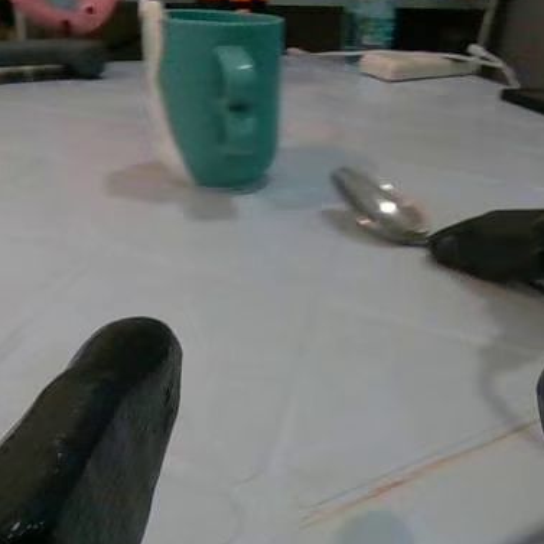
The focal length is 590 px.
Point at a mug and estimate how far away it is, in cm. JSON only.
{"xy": [217, 94], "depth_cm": 31.8}
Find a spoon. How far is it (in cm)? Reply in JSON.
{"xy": [381, 208], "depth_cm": 33.8}
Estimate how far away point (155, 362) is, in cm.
8.7
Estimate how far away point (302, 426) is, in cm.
20.1
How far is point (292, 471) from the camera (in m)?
0.184
